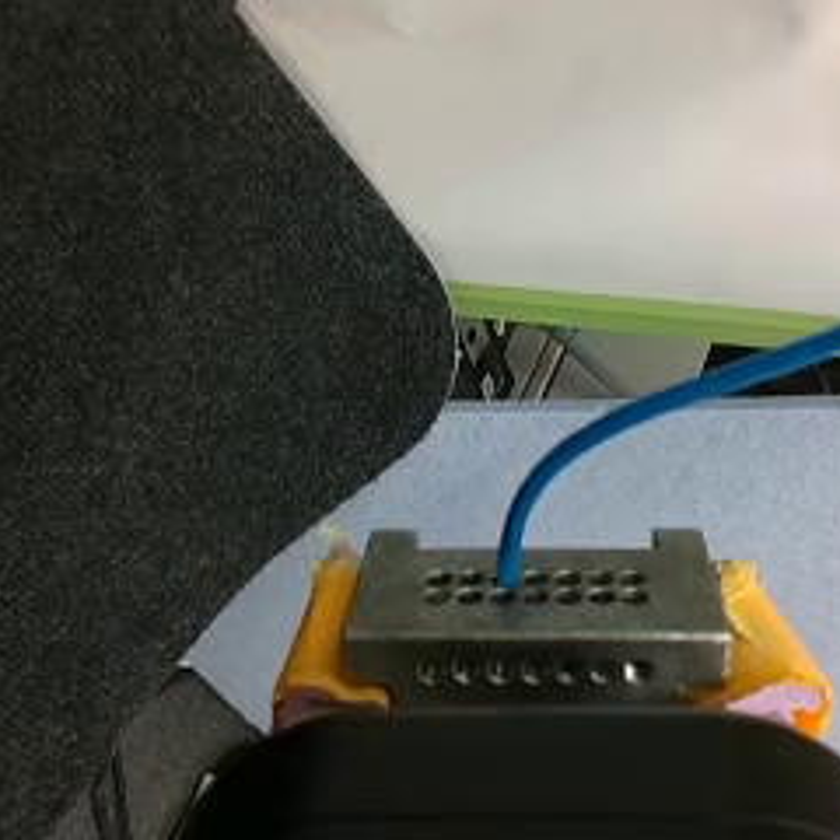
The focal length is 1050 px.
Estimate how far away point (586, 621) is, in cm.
11.1
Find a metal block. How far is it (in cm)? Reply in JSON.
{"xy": [607, 638], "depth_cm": 10.9}
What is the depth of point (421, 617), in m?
0.112
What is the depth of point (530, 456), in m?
0.476
